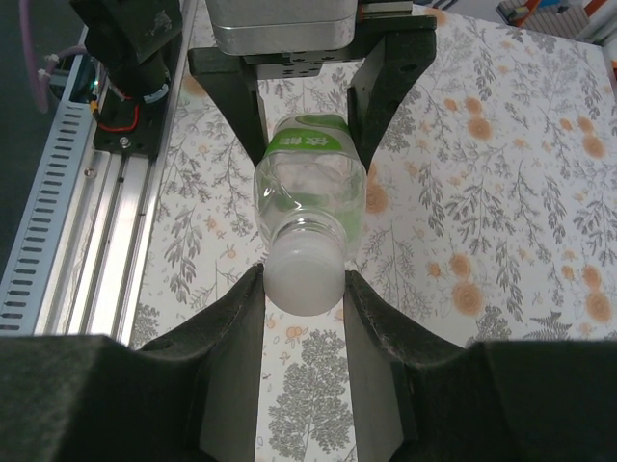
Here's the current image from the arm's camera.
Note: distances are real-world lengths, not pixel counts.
| straight-line distance the spot at pixel [304, 127] to the spot at pixel [430, 340] | 0.161 meters |
| straight-line distance the spot at pixel [354, 291] to the spot at pixel [320, 15] | 0.080 meters |
| straight-line distance the spot at pixel [430, 208] to the spot at pixel [205, 204] | 0.286 meters |
| farther of the spot at pixel [430, 208] and the spot at pixel [354, 291] | the spot at pixel [430, 208] |
| camera-to-spot at pixel [304, 127] distance | 0.216 meters |
| the spot at pixel [320, 15] z distance from camera | 0.103 meters |
| farther of the spot at pixel [129, 316] and the spot at pixel [430, 340] | the spot at pixel [129, 316] |
